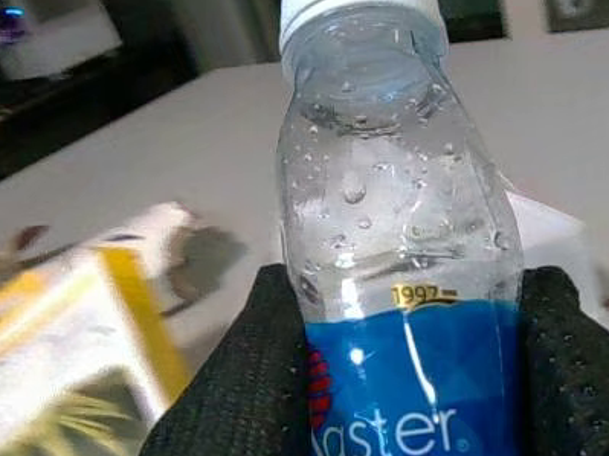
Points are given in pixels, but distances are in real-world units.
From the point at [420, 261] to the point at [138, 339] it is 14.8 cm.
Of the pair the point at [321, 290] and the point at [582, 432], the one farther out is the point at [321, 290].
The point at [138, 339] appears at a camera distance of 20.6 cm.
